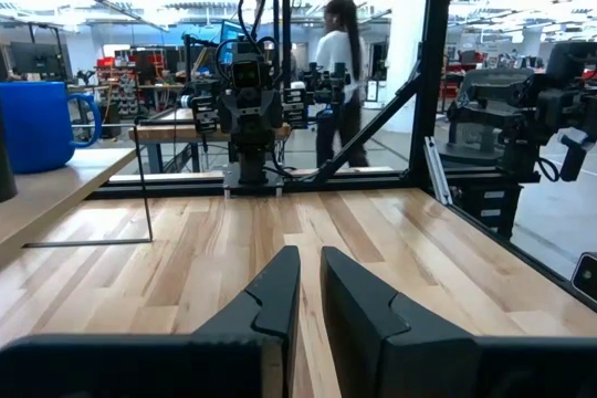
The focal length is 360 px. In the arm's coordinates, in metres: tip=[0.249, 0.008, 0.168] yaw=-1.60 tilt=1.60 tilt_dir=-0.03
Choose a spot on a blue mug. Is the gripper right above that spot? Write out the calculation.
Blue mug: pixel (40, 143)
Where the gripper would land: below the picture
Gap right in the picture ≈ -0.272 m
Gap up in the picture ≈ 0.281 m
Picture right, in the arm's axes = (cos(yaw), sin(yaw)) = (cos(-1.60), sin(-1.60)) = (-0.029, -1.000)
Picture up, in the arm's axes = (-sin(yaw), cos(yaw)) = (1.000, -0.029)
Move = gap right * picture right + gap up * picture up = -0.272 * (-0.029, -1.000) + 0.281 * (1.000, -0.029) = (0.289, 0.264) m
Goal = tip + move = (0.249, 0.008) + (0.289, 0.264) = (0.538, 0.272) m
Length of the move = sqrt(0.289^2 + 0.264^2) = 0.391 m
Lined up (within 0.02 m)? 0.391 >= 0.02, so no
